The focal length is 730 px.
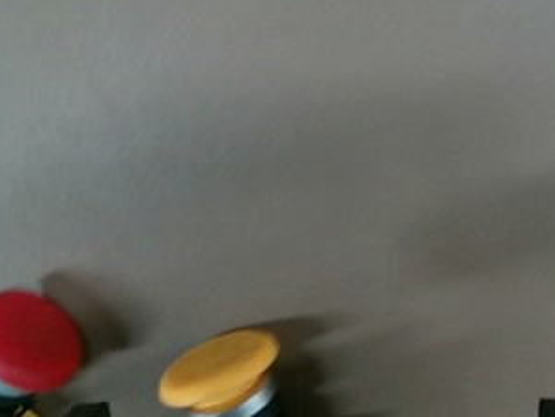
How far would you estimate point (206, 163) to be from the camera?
0.245 metres

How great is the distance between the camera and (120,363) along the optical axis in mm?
273

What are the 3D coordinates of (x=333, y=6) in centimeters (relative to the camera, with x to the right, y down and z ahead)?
(1.8, -6.3, 22.1)

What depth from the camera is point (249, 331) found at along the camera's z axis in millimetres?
253

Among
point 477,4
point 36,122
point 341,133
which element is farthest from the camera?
point 36,122

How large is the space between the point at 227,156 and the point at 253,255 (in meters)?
0.035

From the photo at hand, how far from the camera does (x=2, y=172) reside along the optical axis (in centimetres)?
26.6

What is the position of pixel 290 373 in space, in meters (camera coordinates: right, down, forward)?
(0.005, 0.056, 0.257)

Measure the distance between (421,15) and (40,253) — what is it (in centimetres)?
15.7

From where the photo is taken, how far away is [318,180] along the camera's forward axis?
237 millimetres

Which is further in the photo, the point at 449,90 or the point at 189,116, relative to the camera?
the point at 189,116

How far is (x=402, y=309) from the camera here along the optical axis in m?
0.240

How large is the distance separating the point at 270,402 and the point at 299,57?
0.111 metres

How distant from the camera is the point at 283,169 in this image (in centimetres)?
23.9

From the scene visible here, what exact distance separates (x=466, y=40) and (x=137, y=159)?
0.116 metres

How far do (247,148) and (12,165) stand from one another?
0.280 feet

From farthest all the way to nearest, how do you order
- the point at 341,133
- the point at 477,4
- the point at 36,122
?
the point at 36,122 → the point at 341,133 → the point at 477,4

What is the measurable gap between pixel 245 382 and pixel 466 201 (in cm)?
8.9

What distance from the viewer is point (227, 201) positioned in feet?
0.810

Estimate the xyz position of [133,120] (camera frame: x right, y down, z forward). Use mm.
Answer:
(-47, -30, 248)

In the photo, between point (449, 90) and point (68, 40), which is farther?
point (68, 40)

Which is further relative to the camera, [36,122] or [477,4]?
[36,122]

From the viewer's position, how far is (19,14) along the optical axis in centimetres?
24.9
